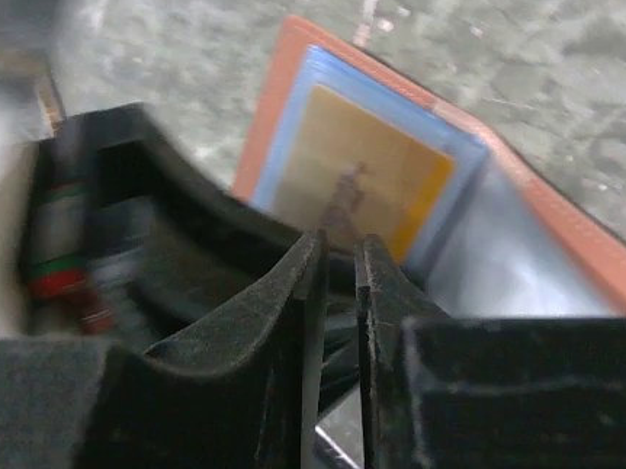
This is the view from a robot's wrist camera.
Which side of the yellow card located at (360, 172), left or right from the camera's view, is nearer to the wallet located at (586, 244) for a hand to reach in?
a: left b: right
b

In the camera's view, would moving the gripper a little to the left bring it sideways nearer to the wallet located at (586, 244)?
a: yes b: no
b

